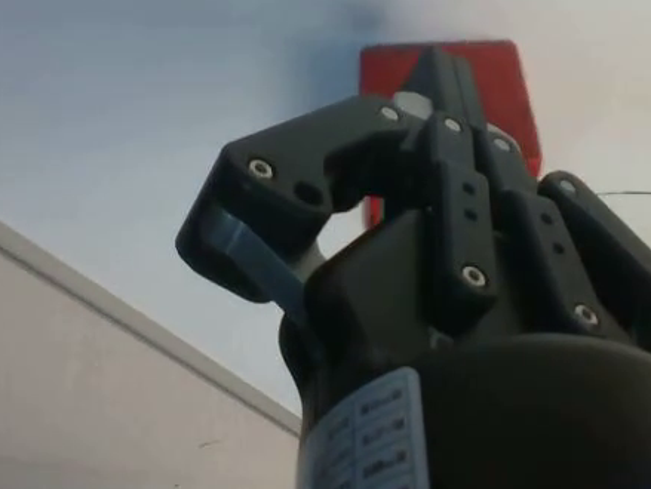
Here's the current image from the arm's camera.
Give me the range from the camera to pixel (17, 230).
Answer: ~36.7 centimetres
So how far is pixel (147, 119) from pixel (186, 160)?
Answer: ~2.6 centimetres
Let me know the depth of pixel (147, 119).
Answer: ~31.3 centimetres
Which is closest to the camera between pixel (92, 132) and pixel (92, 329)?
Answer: Pixel (92, 132)
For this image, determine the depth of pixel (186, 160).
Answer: ~33.3 centimetres
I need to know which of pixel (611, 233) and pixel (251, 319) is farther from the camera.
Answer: Pixel (251, 319)
